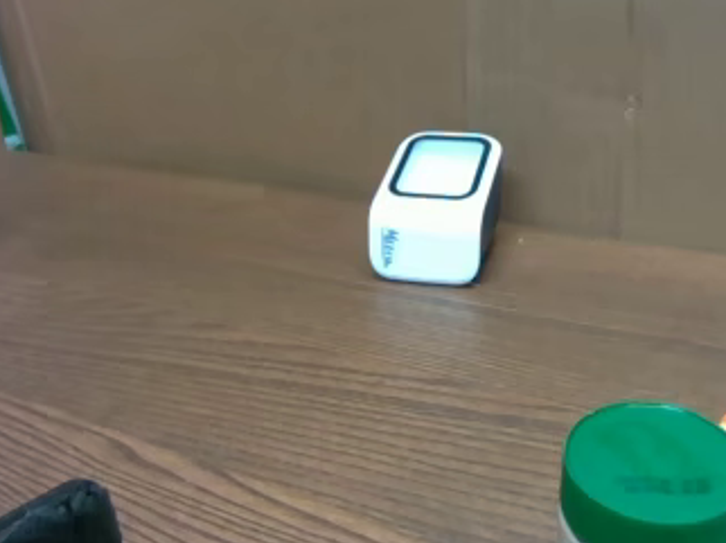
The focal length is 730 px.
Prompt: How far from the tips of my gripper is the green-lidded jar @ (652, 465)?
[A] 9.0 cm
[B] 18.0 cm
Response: [B] 18.0 cm

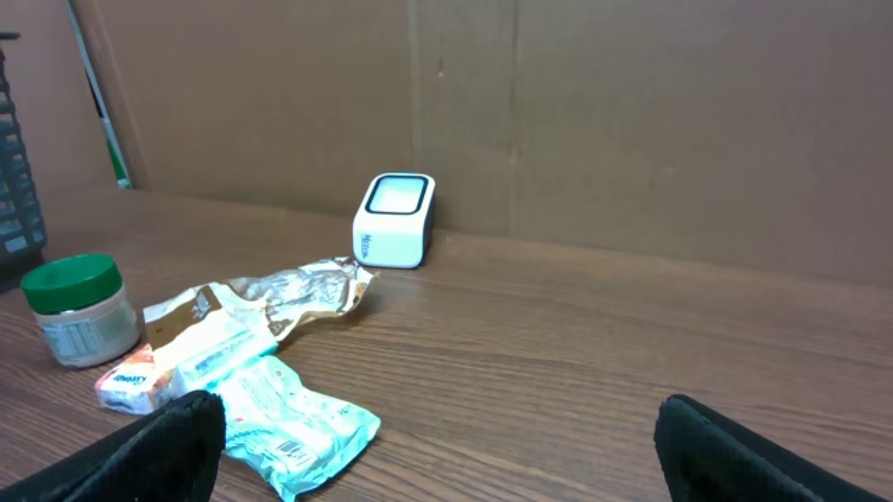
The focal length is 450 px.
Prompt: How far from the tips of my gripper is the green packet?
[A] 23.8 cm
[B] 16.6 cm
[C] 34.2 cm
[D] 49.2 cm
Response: [A] 23.8 cm

